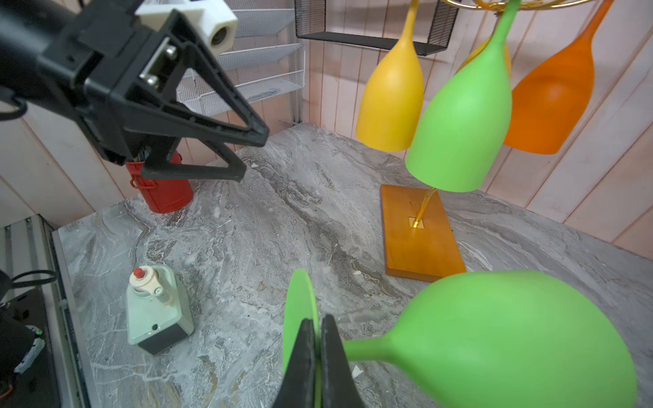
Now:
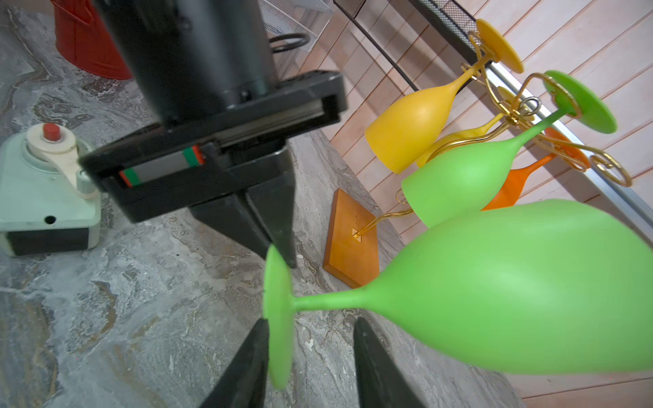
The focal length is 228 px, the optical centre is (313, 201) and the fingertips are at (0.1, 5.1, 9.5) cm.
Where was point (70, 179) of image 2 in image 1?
[156, 296]
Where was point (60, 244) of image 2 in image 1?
[171, 339]
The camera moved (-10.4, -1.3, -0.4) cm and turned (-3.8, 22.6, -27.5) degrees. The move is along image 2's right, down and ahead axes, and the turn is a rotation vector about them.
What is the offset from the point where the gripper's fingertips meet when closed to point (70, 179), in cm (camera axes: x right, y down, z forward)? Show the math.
Match in image 1: (156, 296)
Lens distortion: small
Corrected for the turn = (156, 296) rotated by (3.8, -22.6, 27.5) degrees = (-78, 171)
Parallax in x = -78 − 70 = -148 px
Pixels from centre = -78 − 313 = -391 px
Depth = (focal length × move right − pixels from centre × move ahead) / parallax = (228 × (-10.4) − (-391) × (-0.4)) / (-148) = (-2371.2 − 156.4) / (-148) = -2527.6 / (-148) = 17.1 cm
Right of the camera = (x − centre x) × depth / focal length = (70 − 313) × 17.1 / 228 = -18.2 cm
Down from the camera = (y − centre y) × depth / focal length = (179 − 201) × 17.1 / 228 = -1.7 cm
Offset = (right, down, depth) − fingertips = (-18.2, -1.7, 17.1) − (0.1, 5.1, 9.5) = (-18.3, -6.8, 7.6) cm
Is that point where the fingertips would close? no
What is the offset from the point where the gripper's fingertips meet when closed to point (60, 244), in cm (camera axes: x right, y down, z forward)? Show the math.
Match in image 1: (171, 339)
Lens distortion: small
Corrected for the turn = (171, 339) rotated by (3.8, -22.6, 27.5) degrees = (-78, 239)
Parallax in x = -78 − 60 = -138 px
Pixels from centre = -78 − 313 = -391 px
Depth = (focal length × move right − pixels from centre × move ahead) / parallax = (228 × (-10.4) − (-391) × (-0.4)) / (-138) = (-2371.2 − 156.4) / (-138) = -2527.6 / (-138) = 18.3 cm
Right of the camera ≈ -20.3 cm
Down from the camera ≈ 3.3 cm
Offset = (right, down, depth) − fingertips = (-20.3, 3.3, 18.3) − (0.1, 5.1, 9.5) = (-20.4, -1.8, 8.8) cm
Is that point where the fingertips would close? no
